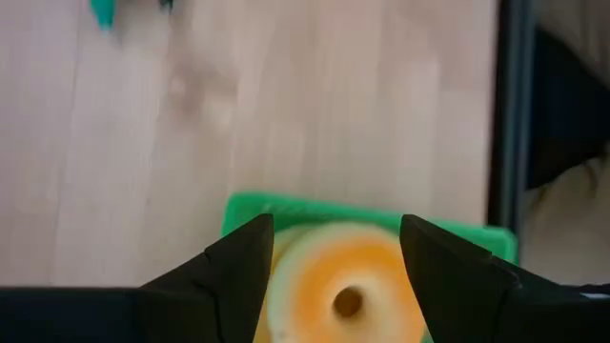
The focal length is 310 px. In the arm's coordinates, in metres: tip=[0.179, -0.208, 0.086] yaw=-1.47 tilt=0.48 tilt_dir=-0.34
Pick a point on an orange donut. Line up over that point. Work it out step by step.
Orange donut: pixel (315, 312)
Where the gripper would land: (290, 215)
Error right in the image ~ 0.003 m
Error up in the image ~ -0.044 m
Image right, in the arm's axes = (cos(yaw), sin(yaw)) = (cos(-1.47), sin(-1.47)) = (0.101, -0.995)
Image up, in the arm's axes = (-sin(yaw), cos(yaw)) = (0.995, 0.101)
Move = error right * image right + error up * image up = 0.003 * (0.101, -0.995) + (-0.044) * (0.995, 0.101) = (-0.043, -0.007) m
Target = tip + move = (0.179, -0.208) + (-0.043, -0.007) = (0.136, -0.215) m
Distance to move = sqrt((-0.043)**2 + (-0.007)**2) = 0.044 m
Lined up before moving (within 0.02 m)? 0.044 >= 0.02, so no
